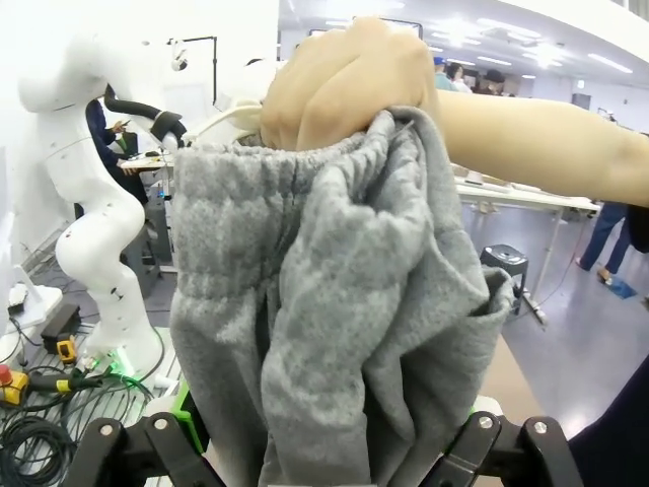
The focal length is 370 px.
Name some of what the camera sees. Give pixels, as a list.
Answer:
- bunched waistband (325, 303)
- fist (345, 85)

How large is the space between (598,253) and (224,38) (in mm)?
4205

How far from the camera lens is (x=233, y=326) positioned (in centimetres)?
8.5

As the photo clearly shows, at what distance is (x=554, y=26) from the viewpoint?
336.8 centimetres

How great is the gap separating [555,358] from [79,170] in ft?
7.770

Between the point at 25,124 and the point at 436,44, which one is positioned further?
the point at 436,44

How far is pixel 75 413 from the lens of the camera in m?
0.612

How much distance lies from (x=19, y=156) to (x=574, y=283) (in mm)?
4526

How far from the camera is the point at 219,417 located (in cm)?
9.8

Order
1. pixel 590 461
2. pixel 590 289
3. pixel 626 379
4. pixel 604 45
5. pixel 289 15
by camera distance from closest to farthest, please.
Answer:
pixel 590 461
pixel 626 379
pixel 590 289
pixel 604 45
pixel 289 15

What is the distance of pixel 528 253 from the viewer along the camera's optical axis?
3057 millimetres

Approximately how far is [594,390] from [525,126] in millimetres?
2098

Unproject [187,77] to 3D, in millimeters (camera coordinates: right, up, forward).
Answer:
(-947, 1208, 2207)

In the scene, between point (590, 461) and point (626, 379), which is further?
point (626, 379)

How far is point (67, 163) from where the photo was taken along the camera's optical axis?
576 millimetres

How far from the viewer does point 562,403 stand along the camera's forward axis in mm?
1532

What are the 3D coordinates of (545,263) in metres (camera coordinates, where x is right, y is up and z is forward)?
(1.474, -0.066, 2.159)

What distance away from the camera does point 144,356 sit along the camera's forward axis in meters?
0.752
